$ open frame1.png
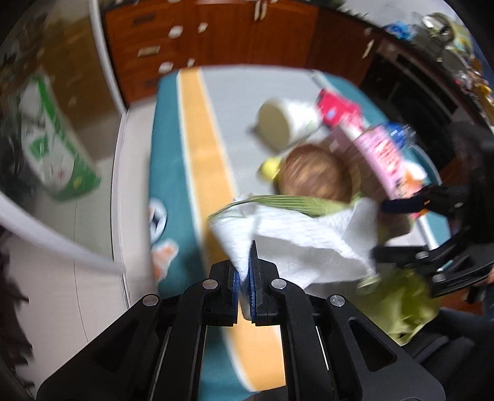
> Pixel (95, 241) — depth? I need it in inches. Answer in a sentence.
In this image, the depth of pixel (95, 241) is roughly 22.9 inches.
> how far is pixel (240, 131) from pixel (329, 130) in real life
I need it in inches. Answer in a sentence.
In the real scene, pixel (329, 130) and pixel (240, 131) are separated by 6.8 inches, point to point.
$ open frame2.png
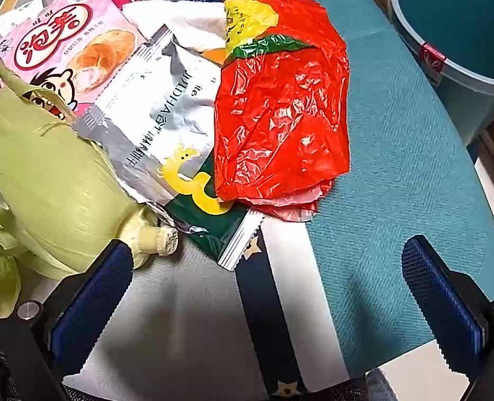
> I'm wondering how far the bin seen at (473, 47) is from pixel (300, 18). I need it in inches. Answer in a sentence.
The Euclidean distance from pixel (300, 18) to the bin seen at (473, 47) measures 16.5 inches.
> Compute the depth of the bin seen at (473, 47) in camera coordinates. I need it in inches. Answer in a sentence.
The photo places the bin seen at (473, 47) at a depth of 15.5 inches.
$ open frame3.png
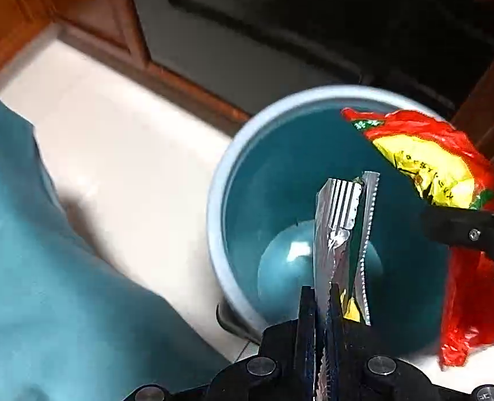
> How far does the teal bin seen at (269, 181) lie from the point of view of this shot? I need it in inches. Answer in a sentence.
The camera is separated from the teal bin seen at (269, 181) by 13.4 inches.
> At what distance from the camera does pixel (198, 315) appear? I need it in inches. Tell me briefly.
Pixel (198, 315) appears at a camera distance of 24.9 inches.
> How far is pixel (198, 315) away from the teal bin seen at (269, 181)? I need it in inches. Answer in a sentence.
Pixel (198, 315) and the teal bin seen at (269, 181) sit about 15.3 inches from each other.
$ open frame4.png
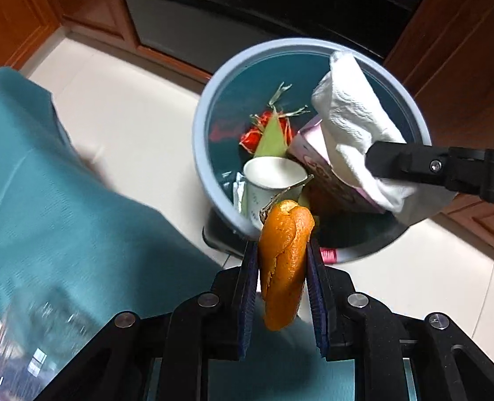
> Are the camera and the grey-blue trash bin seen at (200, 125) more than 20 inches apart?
no
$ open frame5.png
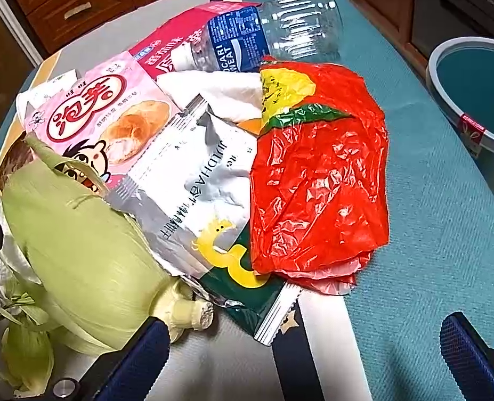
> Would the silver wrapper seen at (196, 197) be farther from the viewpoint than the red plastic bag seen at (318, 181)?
yes
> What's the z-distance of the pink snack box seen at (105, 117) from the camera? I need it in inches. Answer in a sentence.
From where the picture was taken, the pink snack box seen at (105, 117) is about 8.9 inches away.
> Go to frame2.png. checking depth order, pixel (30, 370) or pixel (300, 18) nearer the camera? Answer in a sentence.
Between pixel (30, 370) and pixel (300, 18), the one that comes first in depth is pixel (30, 370).
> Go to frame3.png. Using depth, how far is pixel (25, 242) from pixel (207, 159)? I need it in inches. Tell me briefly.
Pixel (25, 242) and pixel (207, 159) are 23.3 inches apart.
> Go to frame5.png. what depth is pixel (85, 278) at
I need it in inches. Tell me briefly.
The camera sees pixel (85, 278) at a depth of 6.3 inches.
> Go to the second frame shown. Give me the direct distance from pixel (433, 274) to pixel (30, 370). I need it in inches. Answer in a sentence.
The direct distance between pixel (433, 274) and pixel (30, 370) works out to 4.2 inches.
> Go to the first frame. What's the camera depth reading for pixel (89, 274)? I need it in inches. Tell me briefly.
The camera sees pixel (89, 274) at a depth of 21.6 inches.
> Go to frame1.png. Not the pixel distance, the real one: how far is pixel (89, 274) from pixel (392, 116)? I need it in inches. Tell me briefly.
Pixel (89, 274) and pixel (392, 116) sit about 93.8 inches from each other.
